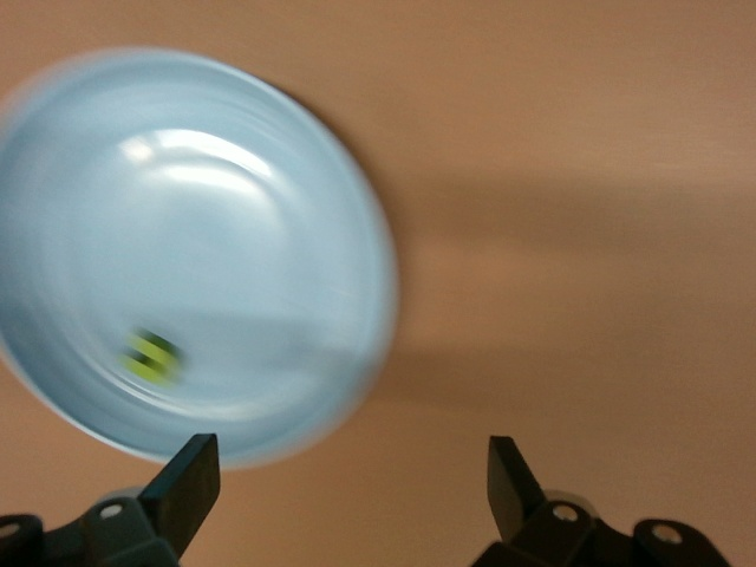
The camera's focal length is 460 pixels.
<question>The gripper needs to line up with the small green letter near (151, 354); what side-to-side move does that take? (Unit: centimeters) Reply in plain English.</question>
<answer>To line the gripper up with the small green letter near (151, 354), it needs to move 11.2 centimeters left.</answer>
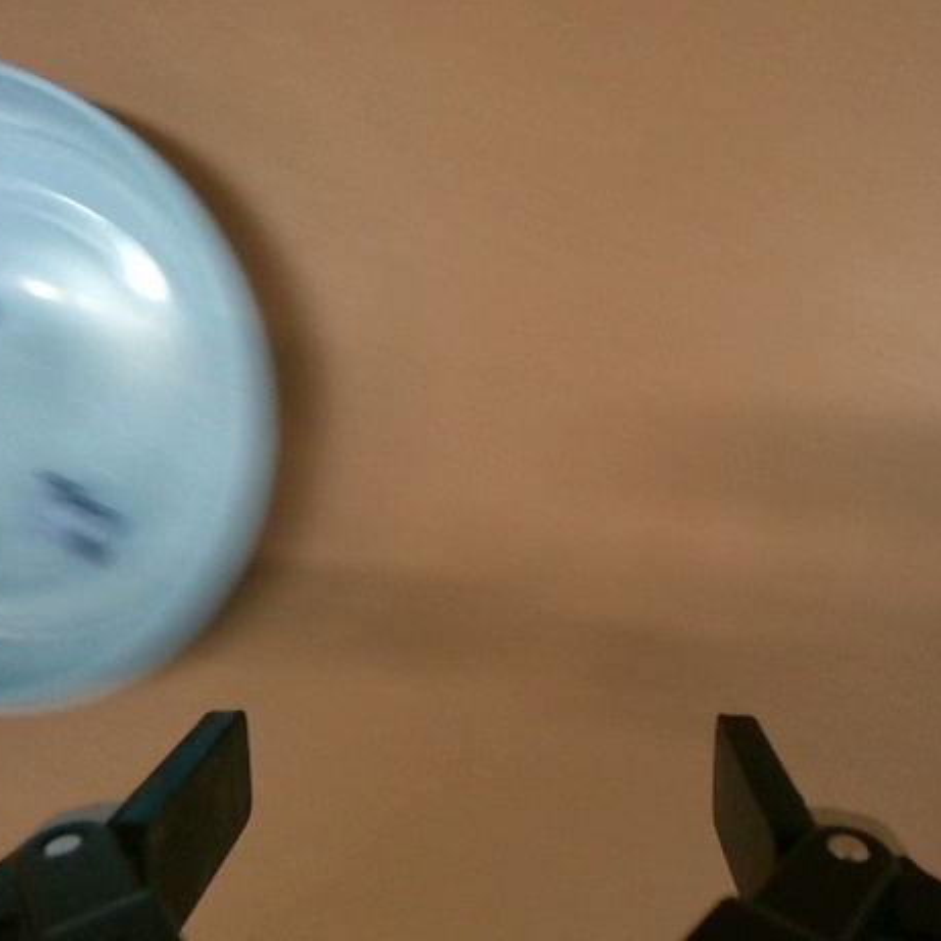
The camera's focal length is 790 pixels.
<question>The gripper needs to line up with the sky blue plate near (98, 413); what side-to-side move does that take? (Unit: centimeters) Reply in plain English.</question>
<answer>To line the gripper up with the sky blue plate near (98, 413), it needs to move 13.2 centimeters left.</answer>
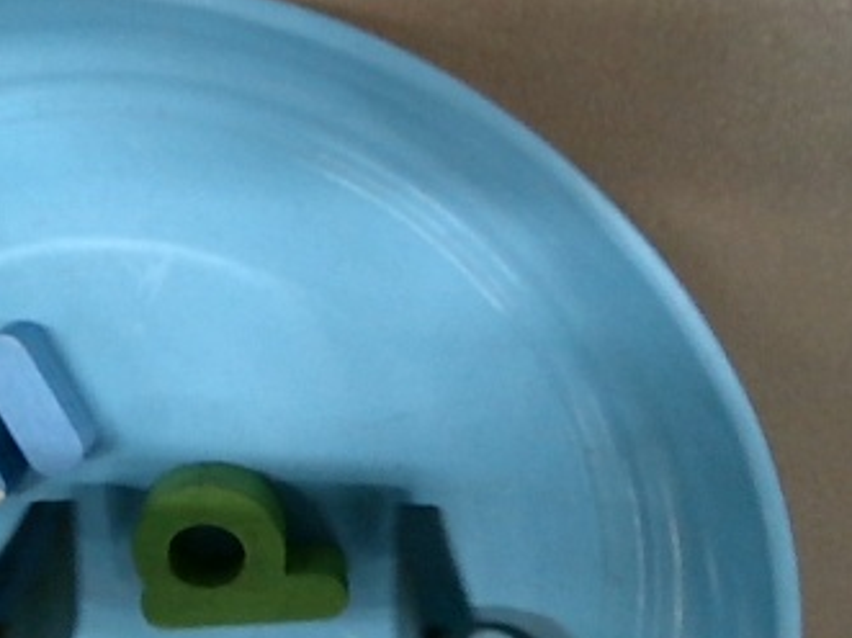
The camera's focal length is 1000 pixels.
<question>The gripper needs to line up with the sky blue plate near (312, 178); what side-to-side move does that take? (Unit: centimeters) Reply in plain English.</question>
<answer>To line the gripper up with the sky blue plate near (312, 178), it needs to move 1.3 centimeters right.</answer>
